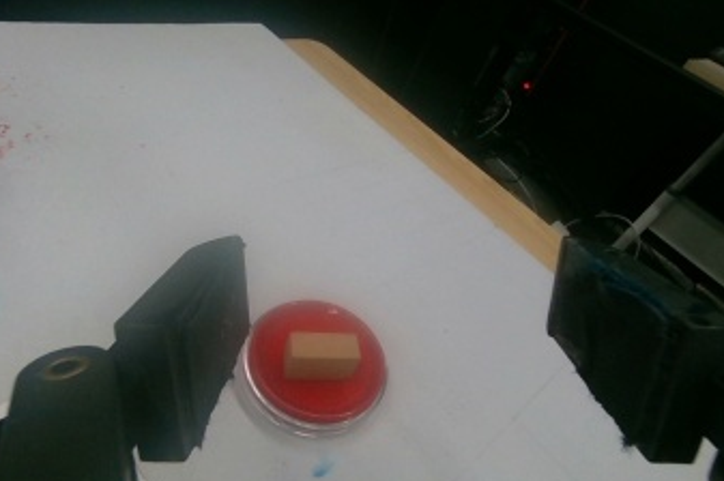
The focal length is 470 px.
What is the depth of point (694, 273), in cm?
144.8
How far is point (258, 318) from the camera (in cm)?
25.8
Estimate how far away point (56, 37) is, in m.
0.416
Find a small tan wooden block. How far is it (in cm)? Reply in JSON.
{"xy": [323, 353], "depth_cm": 23.0}
